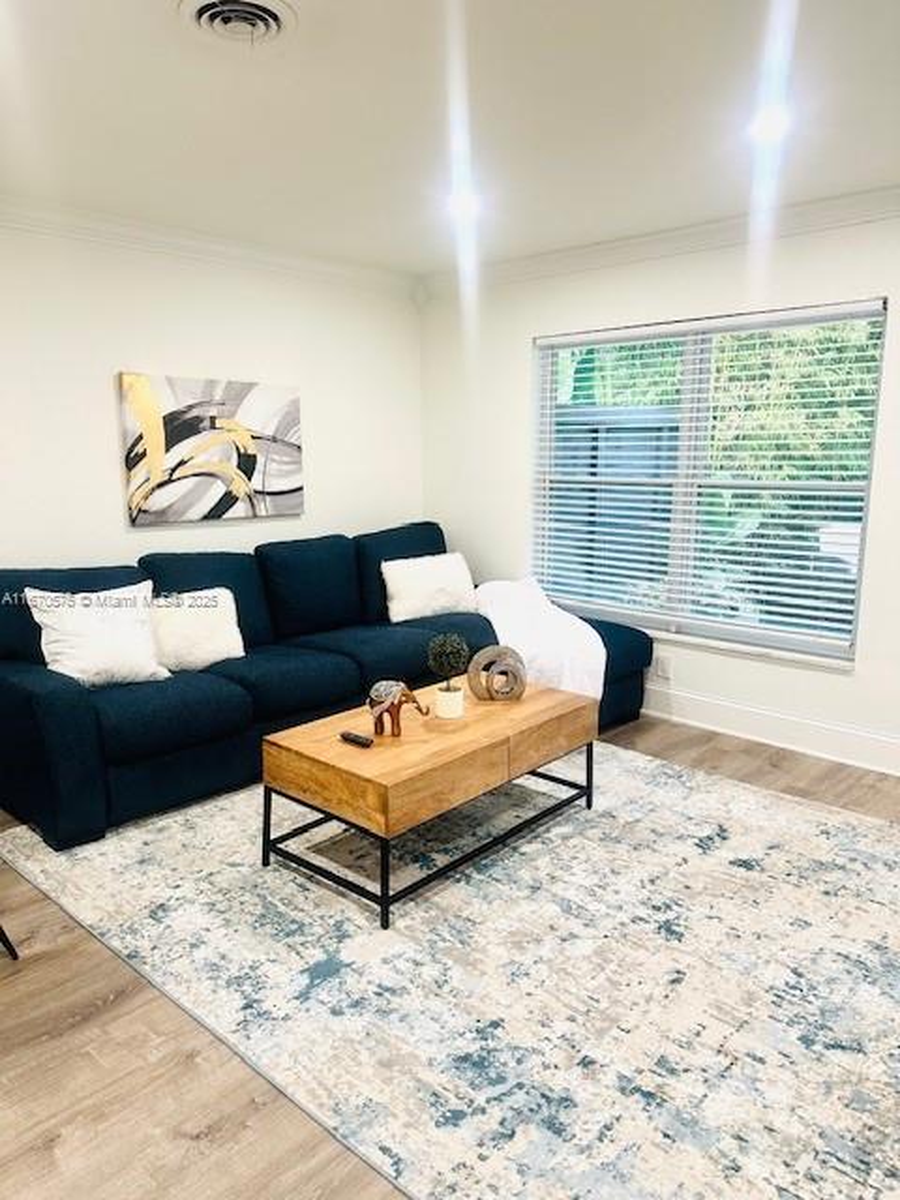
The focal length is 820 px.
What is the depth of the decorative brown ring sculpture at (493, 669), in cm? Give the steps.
Opposite edges: (466, 673), (526, 673)
Real size ≈ 23.4 cm
Size in pixels = 526 - 466 = 60 px
Distance from the camera = focal length · real size / size in pixels = 820 · 23.4 / 60 = 319.8 cm
